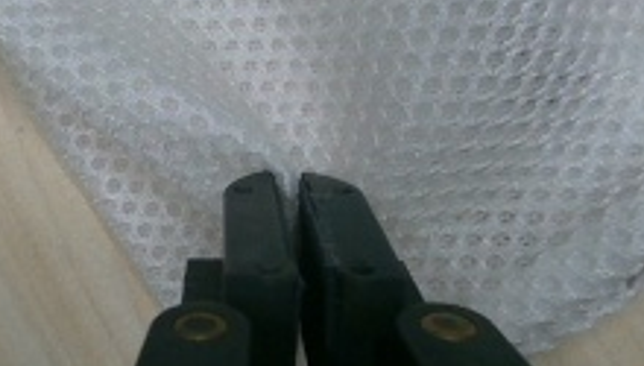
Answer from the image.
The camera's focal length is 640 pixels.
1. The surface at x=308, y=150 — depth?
10.3 centimetres
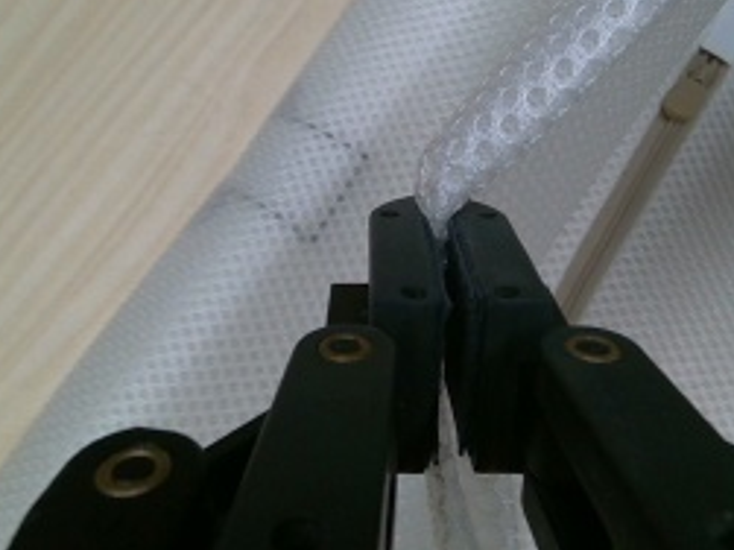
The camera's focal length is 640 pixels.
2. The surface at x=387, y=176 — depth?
21.6 centimetres
